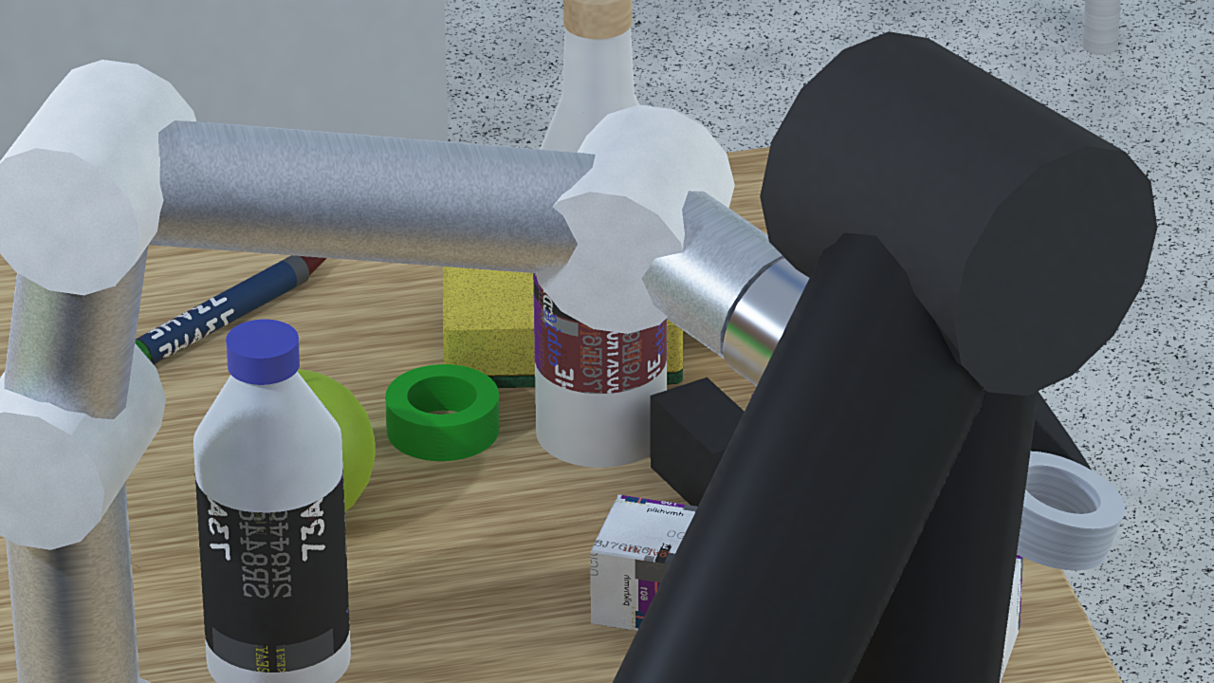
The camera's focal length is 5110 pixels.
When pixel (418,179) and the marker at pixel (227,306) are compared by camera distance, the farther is the marker at pixel (227,306).
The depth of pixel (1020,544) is 1.89 meters.
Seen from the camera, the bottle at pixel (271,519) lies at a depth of 2.12 meters.
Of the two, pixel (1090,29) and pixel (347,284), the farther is pixel (1090,29).
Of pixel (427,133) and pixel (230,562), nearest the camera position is pixel (230,562).
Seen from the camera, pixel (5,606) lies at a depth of 2.23 meters.
